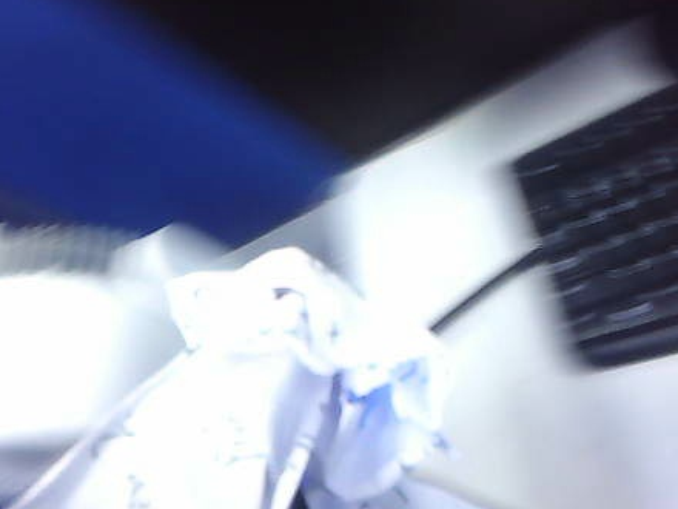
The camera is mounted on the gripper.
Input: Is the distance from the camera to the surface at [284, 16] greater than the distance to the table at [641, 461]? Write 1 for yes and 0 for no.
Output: 0
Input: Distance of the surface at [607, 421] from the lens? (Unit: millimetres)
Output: Approx. 412 mm
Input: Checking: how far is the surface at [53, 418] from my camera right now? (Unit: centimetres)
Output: Approx. 41.3 cm
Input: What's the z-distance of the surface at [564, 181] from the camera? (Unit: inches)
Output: Approx. 17.4 in
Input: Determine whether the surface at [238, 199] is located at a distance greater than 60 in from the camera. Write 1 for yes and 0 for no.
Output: 0
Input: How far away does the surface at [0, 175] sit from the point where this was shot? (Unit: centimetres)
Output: Approx. 61.2 cm
